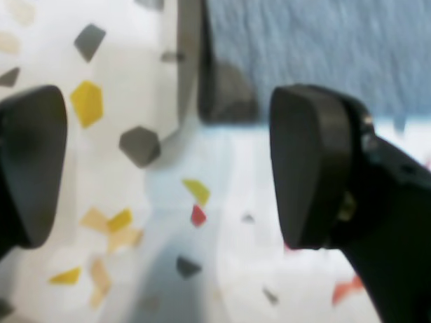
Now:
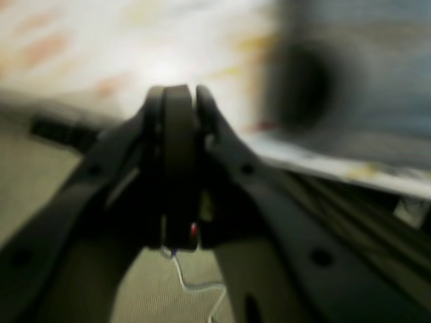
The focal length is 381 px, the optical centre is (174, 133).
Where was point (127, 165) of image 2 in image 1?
on the gripper
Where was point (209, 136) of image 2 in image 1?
on the gripper
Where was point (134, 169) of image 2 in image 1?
on the gripper
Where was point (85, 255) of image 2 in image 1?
on the gripper
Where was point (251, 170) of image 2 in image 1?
on the gripper
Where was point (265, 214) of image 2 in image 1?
on the gripper
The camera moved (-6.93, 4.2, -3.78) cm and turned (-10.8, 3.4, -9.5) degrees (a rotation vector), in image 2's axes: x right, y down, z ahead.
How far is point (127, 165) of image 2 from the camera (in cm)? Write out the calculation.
In image 1: it moves with the camera, so can't triangulate
Depth by eye ≈ 9.1 cm
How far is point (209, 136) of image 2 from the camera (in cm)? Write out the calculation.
In image 1: it moves with the camera, so can't triangulate
Depth by eye ≈ 10.1 cm
